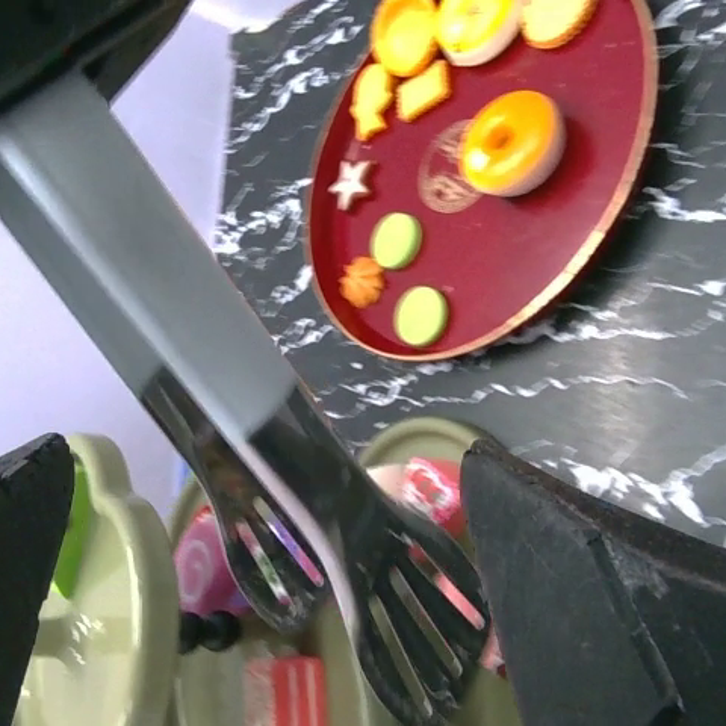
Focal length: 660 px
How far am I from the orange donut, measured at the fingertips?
13.5 in.

